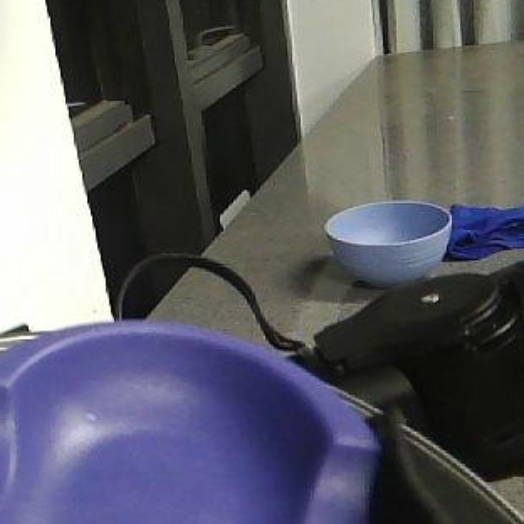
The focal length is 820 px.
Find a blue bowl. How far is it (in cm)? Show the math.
Pixel: (412, 232)
Endpoints: (330, 243), (447, 243)
Apparent span = 447 − 330 = 117 px
True span ≈ 12.8 cm
Depth = focal length × true span ÷ apparent span = 820 × 12.8 ÷ 117 = 89.7 cm
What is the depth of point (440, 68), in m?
2.078
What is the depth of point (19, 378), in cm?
10.1
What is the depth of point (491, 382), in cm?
29.1
